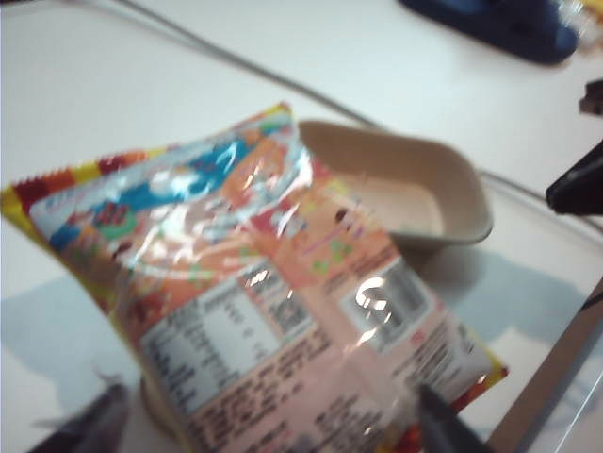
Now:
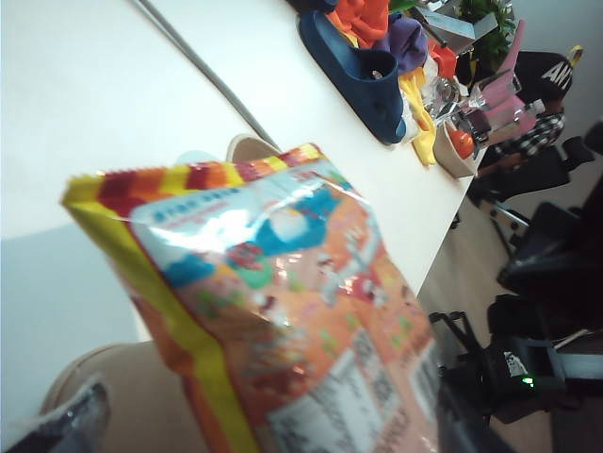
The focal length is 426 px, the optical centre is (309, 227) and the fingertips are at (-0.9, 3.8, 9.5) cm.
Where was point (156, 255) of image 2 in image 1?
[44, 232]
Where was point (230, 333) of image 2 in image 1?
[105, 279]
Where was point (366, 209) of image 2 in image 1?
[285, 146]
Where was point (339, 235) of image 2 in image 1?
[243, 177]
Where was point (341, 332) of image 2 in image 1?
[225, 264]
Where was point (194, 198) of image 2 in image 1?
[88, 182]
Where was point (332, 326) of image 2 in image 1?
[209, 260]
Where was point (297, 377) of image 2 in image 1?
[151, 307]
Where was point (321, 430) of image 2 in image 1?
[181, 351]
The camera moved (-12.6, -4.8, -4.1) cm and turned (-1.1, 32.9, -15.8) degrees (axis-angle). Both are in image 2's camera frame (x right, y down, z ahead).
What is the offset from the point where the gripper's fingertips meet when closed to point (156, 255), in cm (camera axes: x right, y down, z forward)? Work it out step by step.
In image 1: (44, 232)
Lens distortion: small
With the camera's turn undone = (44, 232) rotated by (1.1, -32.9, 15.8) degrees = (-566, 24)
Shift in x = -566 − 156 = -722 px
Pixels from centre = -566 − 309 = -875 px
Depth = (focal length × move right − pixels from centre × move ahead) / shift = (426 × (-12.6) − (-875) × (-4.1)) / (-722) = (-5367.6 − 3587.5) / (-722) = -8955.1 / (-722) = 12.4 cm
Right of the camera = (x − centre x) × depth / focal length = (156 − 309) × 12.4 / 426 = -4.5 cm
Down from the camera = (y − centre y) × depth / focal length = (255 − 227) × 12.4 / 426 = 0.8 cm
Offset = (right, down, depth) − fingertips = (-4.5, 0.8, 12.4) − (-0.9, 3.8, 9.5) = (-3.6, -3.0, 2.9) cm
If I closed now, would that point be between the fingertips? no
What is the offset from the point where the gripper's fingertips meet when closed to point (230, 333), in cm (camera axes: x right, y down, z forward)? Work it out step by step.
In image 1: (105, 279)
Lens distortion: small
With the camera's turn undone = (105, 279) rotated by (1.1, -32.9, 15.8) degrees = (-395, 155)
Shift in x = -395 − 230 = -625 px
Pixels from centre = -395 − 309 = -704 px
Depth = (focal length × move right − pixels from centre × move ahead) / shift = (426 × (-12.6) − (-704) × (-4.1)) / (-625) = (-5367.6 − 2886.4) / (-625) = -8254 / (-625) = 13.2 cm
Right of the camera = (x − centre x) × depth / focal length = (230 − 309) × 13.2 / 426 = -2.4 cm
Down from the camera = (y − centre y) × depth / focal length = (333 − 227) × 13.2 / 426 = 3.3 cm
Offset = (right, down, depth) − fingertips = (-2.4, 3.3, 13.2) − (-0.9, 3.8, 9.5) = (-1.5, -0.5, 3.7) cm
If I closed now, would that point be between the fingertips? no
